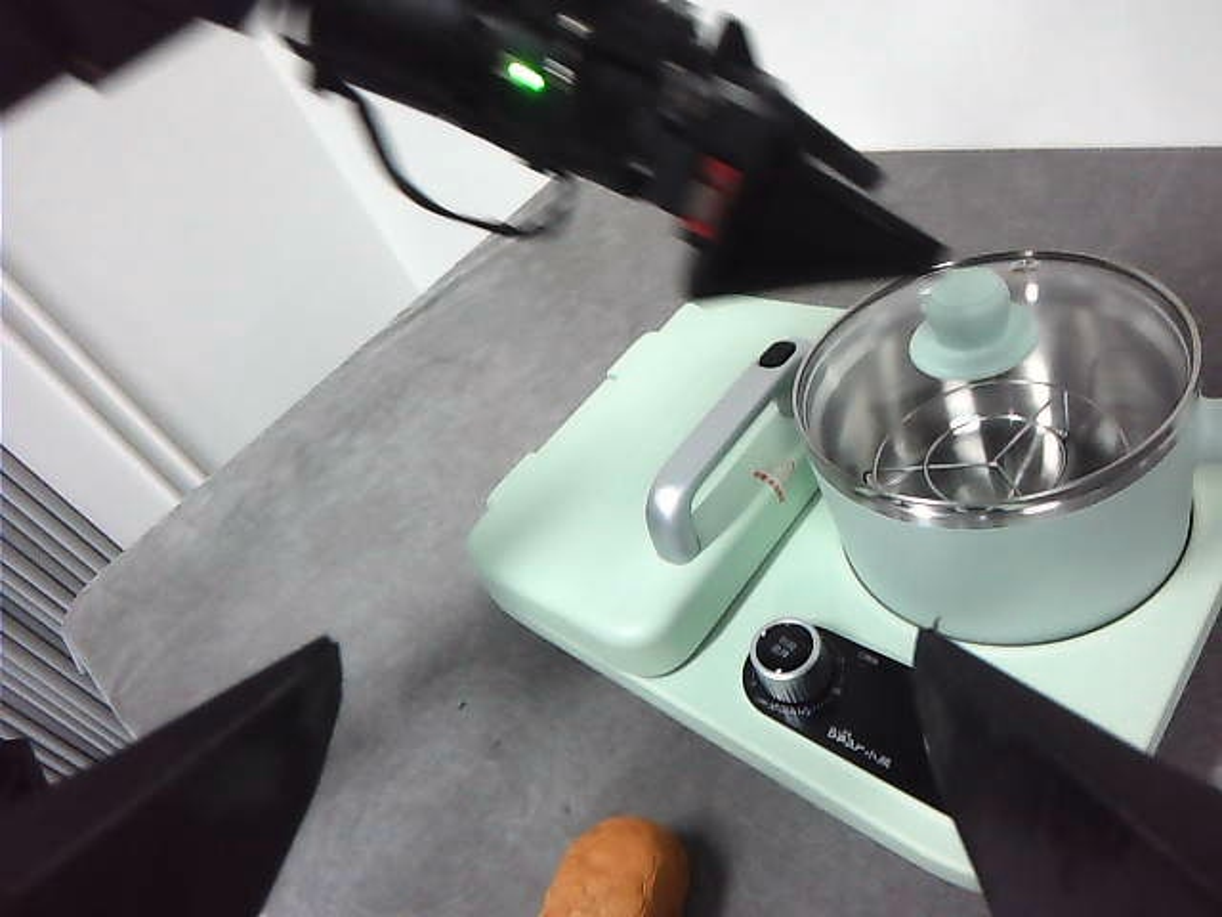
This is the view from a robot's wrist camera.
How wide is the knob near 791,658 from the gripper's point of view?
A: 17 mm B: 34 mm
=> B
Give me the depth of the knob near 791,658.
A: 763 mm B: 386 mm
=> B
